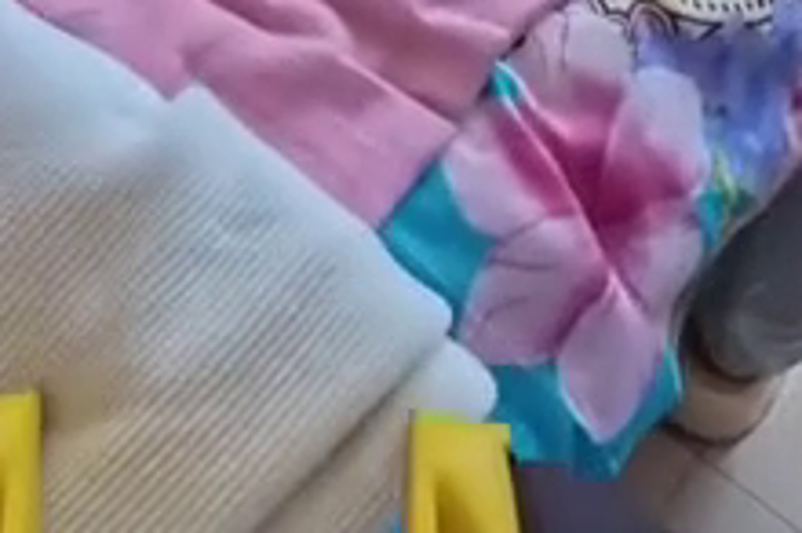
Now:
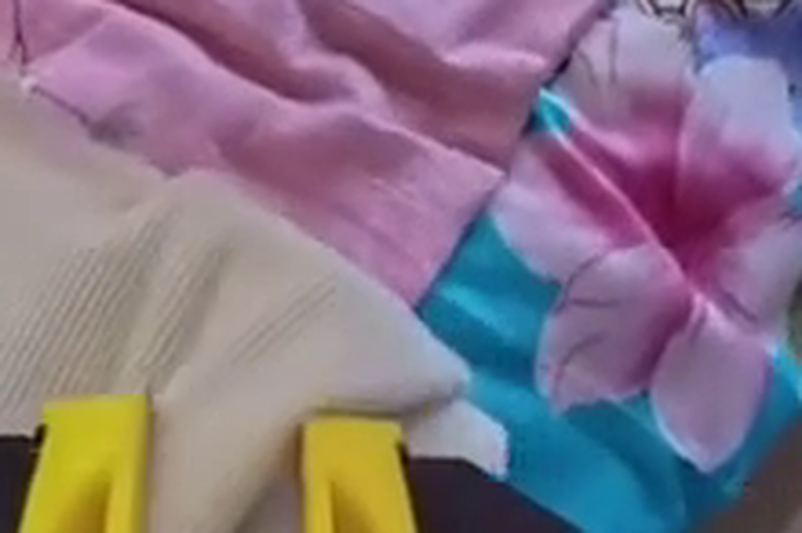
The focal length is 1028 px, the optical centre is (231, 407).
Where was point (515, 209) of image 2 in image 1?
[463, 164]
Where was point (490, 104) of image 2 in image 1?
[453, 63]
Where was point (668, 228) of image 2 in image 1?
[593, 208]
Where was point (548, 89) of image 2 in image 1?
[504, 61]
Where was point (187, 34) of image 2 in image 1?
out of view
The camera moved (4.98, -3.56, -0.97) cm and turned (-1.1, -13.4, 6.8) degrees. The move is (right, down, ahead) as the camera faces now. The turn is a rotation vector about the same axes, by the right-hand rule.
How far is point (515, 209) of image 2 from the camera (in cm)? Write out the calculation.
Match in image 1: (463, 164)
Lens distortion: too large to triangulate
Depth by eye: about 30.2 cm
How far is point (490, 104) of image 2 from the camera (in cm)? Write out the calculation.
Match in image 1: (453, 63)
Lens distortion: too large to triangulate
Depth by eye: about 30.0 cm
